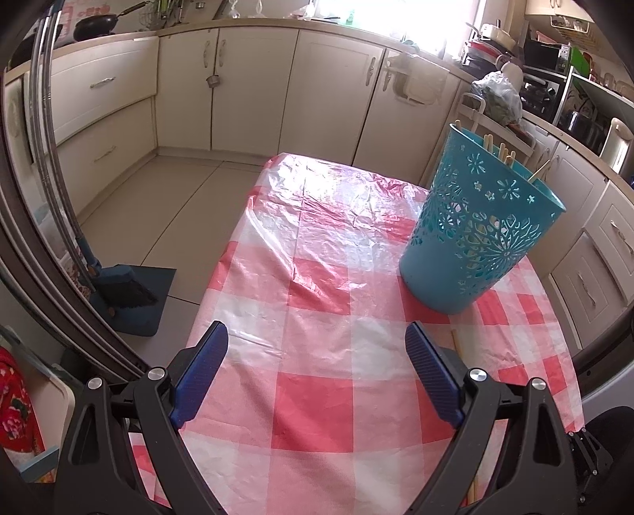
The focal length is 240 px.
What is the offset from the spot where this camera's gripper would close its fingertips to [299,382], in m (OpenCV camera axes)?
(-0.011, 0.052, 0.024)

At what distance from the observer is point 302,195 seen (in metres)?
0.311

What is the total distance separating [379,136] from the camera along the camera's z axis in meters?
1.009

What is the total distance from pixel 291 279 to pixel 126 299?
0.456 meters

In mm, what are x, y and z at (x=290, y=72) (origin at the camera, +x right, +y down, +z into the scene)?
(-106, -799, 830)

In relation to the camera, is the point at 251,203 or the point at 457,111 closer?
the point at 251,203

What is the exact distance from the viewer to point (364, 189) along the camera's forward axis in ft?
1.181

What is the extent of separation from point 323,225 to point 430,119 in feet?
3.301

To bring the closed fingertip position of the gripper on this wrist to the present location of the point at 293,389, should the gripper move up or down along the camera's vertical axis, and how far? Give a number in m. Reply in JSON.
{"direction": "down", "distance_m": 0.056}

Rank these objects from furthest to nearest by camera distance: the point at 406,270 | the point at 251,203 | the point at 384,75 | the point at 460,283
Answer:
the point at 384,75 > the point at 251,203 > the point at 406,270 > the point at 460,283

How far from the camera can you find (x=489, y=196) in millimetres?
135

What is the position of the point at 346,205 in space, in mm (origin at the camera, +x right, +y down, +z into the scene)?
(41, -69, 316)

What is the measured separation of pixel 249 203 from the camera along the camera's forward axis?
276mm

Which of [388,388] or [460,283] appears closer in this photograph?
[388,388]

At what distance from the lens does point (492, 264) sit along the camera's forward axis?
6.30 inches

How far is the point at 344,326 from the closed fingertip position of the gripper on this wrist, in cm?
7.2

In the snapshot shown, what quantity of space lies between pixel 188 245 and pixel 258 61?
32.87 inches

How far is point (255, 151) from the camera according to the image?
3.725ft

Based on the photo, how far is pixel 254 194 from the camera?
29.3 centimetres

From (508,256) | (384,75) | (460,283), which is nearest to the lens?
(508,256)

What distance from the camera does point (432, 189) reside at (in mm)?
200

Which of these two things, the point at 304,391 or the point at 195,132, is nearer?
the point at 304,391

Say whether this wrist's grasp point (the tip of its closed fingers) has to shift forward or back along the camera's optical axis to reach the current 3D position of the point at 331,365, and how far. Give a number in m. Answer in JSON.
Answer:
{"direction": "forward", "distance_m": 0.038}

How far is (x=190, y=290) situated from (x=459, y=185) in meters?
0.709

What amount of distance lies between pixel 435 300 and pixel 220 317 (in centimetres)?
19.6

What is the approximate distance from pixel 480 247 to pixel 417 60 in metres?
0.901

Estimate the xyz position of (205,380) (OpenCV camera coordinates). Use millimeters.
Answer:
(-45, 51, 84)
